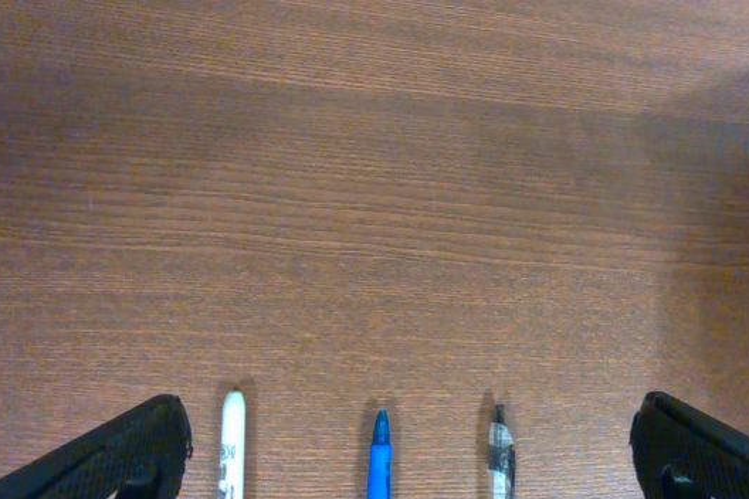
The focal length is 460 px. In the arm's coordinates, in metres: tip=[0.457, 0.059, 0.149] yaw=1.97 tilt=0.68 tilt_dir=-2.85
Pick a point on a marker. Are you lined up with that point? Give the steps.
Marker: at (236, 406)
Going straight down, the gripper lands at: (389, 382)
Gap right in the image ≈ -0.077 m
Gap up in the image ≈ -0.013 m
Image right, in the arm's axes = (cos(yaw), sin(yaw)) = (cos(1.97), sin(1.97)) = (-0.389, 0.921)
Image up, in the arm's axes = (-sin(yaw), cos(yaw)) = (-0.921, -0.389)
Move = gap right × image right + gap up × image up = -0.077 × (-0.389, 0.921) + (-0.013) × (-0.921, -0.389) = (0.042, -0.066) m
Target = tip + move = (0.457, 0.059) + (0.042, -0.066) = (0.499, -0.007) m
Distance to move = √(0.042² + (-0.066)²) = 0.078 m
Lined up (within 0.02 m)? 0.078 ≥ 0.02, so no
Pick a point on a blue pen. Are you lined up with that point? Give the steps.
Blue pen: at (380, 451)
Going straight down, the gripper lands at: (389, 382)
Gap right in the image ≈ -0.004 m
Gap up in the image ≈ -0.034 m
Image right, in the arm's axes = (cos(yaw), sin(yaw)) = (cos(1.97), sin(1.97)) = (-0.389, 0.921)
Image up, in the arm's axes = (-sin(yaw), cos(yaw)) = (-0.921, -0.389)
Move = gap right × image right + gap up × image up = -0.004 × (-0.389, 0.921) + (-0.034) × (-0.921, -0.389) = (0.033, 0.010) m
Target = tip + move = (0.457, 0.059) + (0.033, 0.010) = (0.490, 0.069) m
Distance to move = √(0.033² + 0.010²) = 0.034 m
Lined up (within 0.02 m)? 0.034 ≥ 0.02, so no
